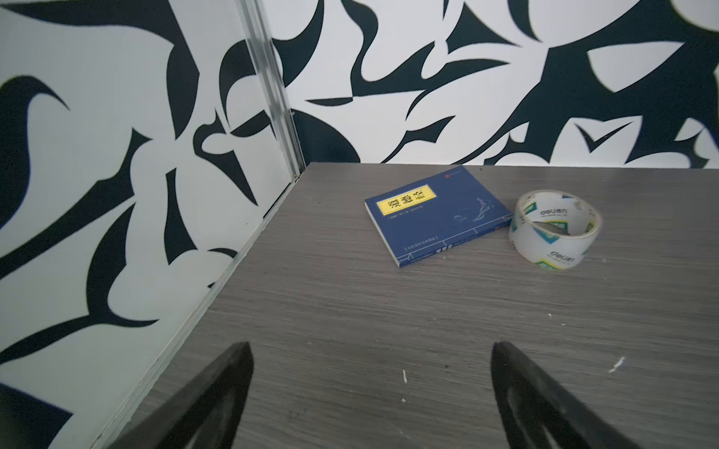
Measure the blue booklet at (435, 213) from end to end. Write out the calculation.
Actual size ≈ 18.5 cm
Edges: (380, 234), (490, 193)
Size in the image = √((490 - 380)² + (234 - 193)²) = 117 px
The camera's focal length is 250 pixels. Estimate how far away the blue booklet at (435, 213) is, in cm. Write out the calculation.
Depth = focal length · actual size / size in the image = 250 · 18.5 / 117 = 39.5 cm
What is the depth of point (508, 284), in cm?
29.1
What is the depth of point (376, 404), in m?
0.219
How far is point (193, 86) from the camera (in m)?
0.355
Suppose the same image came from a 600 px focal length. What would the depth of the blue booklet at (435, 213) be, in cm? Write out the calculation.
Depth = focal length · actual size / size in the image = 600 · 18.5 / 117 = 94.9 cm
